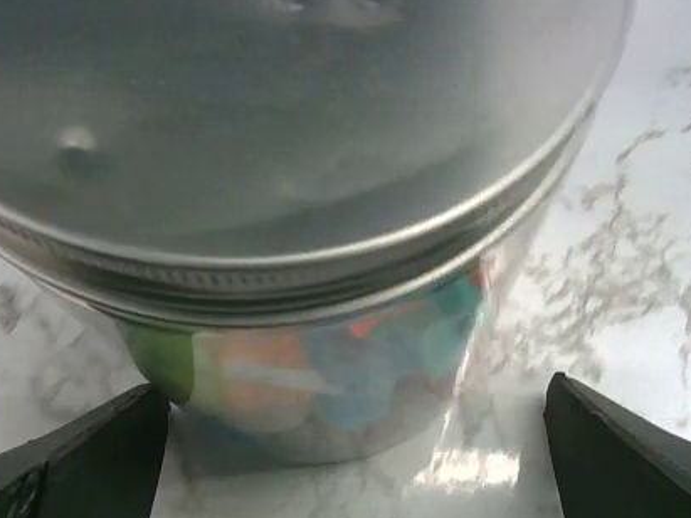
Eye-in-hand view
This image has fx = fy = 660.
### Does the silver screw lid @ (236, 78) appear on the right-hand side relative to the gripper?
no

